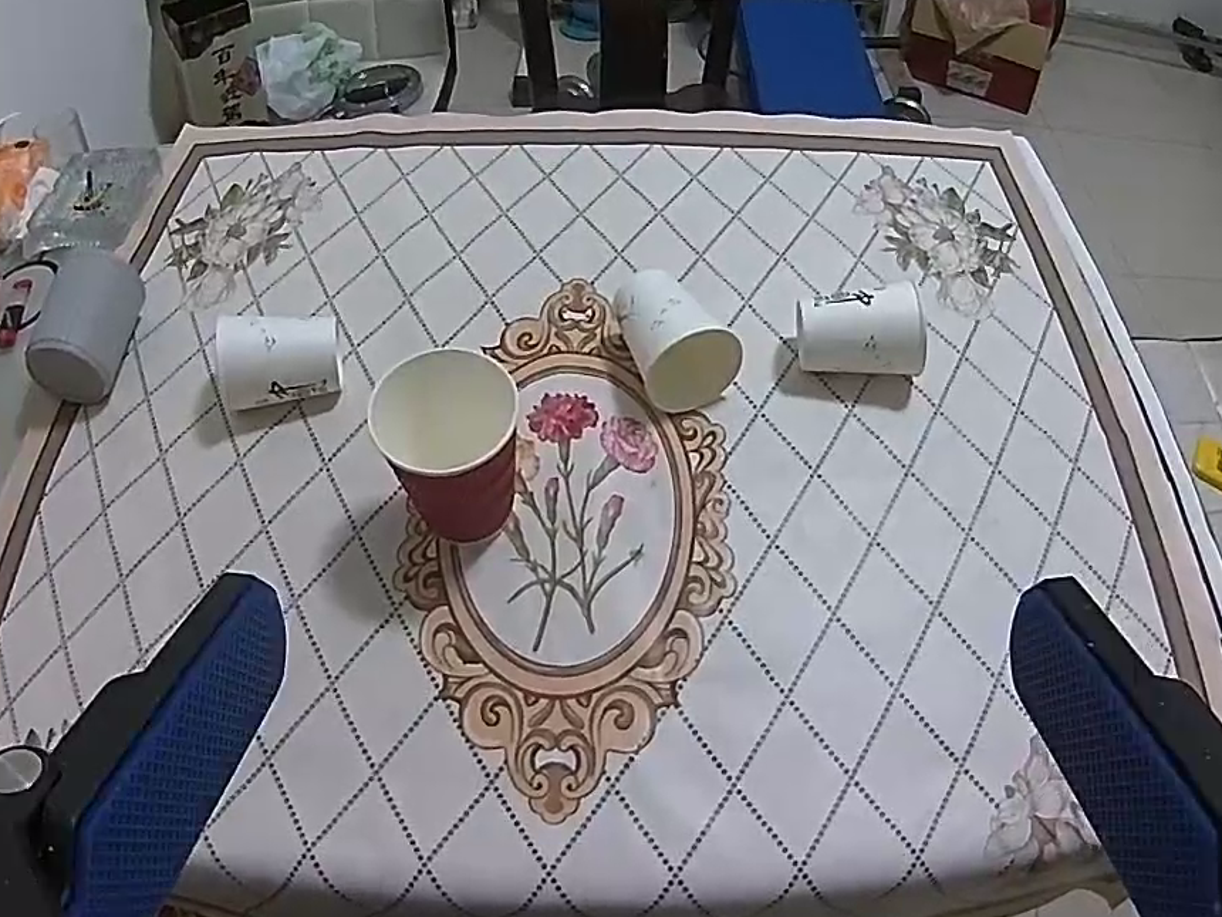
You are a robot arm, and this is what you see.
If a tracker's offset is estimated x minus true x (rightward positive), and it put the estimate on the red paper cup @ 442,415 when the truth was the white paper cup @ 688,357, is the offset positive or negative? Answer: Negative
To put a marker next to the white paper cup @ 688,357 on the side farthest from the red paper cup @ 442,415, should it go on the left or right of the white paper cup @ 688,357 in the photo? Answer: Right
